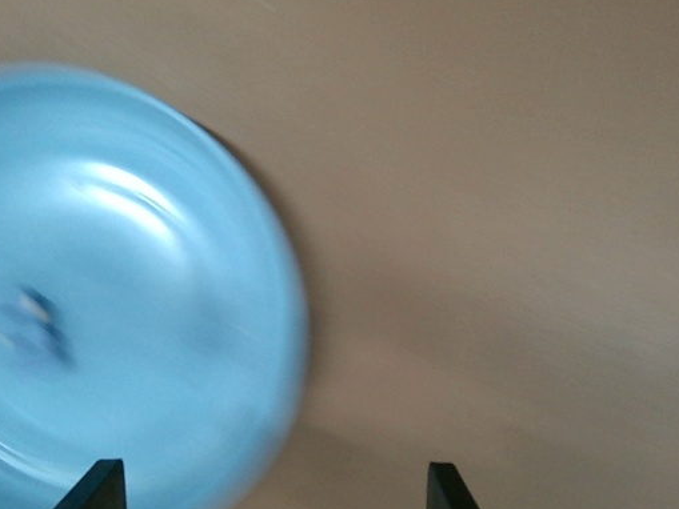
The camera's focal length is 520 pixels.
would 20 cm of forward travel leave the gripper short of the blue plate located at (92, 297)
Write 1 for yes and 0 for no.
0
vertical offset, wrist-cam image, gripper line to the blue plate
Estimate: 5.6 cm up.
distance left right from fingers to the blue plate?
Estimate: 8.5 cm to the left.
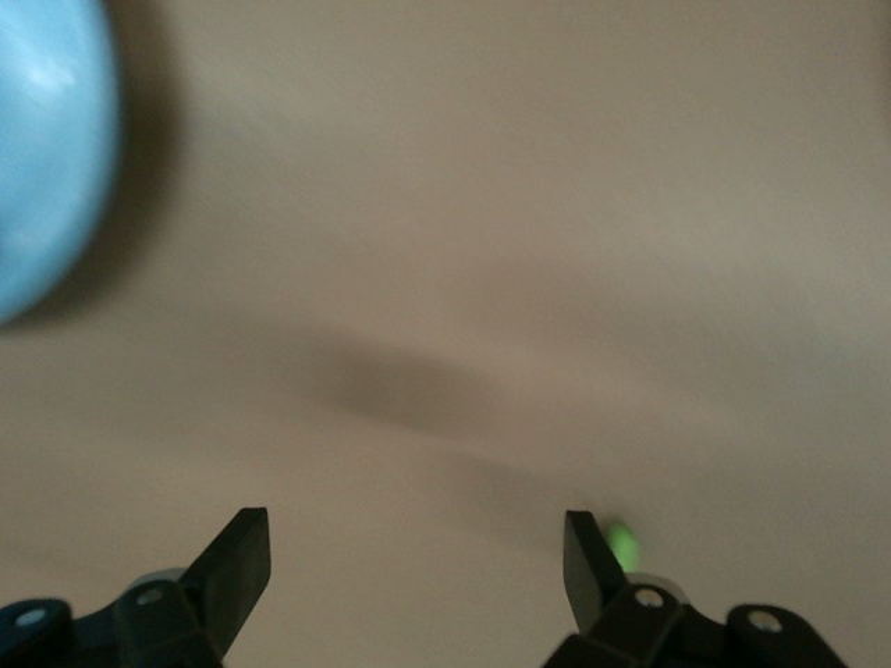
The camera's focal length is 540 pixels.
would 7 cm of forward travel leave the gripper short of the blue plate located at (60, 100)
Write 1 for yes and 0 for no.
0
vertical offset, wrist-cam image, gripper line to the blue plate
Estimate: 15.0 cm up.
distance left right from fingers to the blue plate?
Estimate: 14.0 cm to the left.
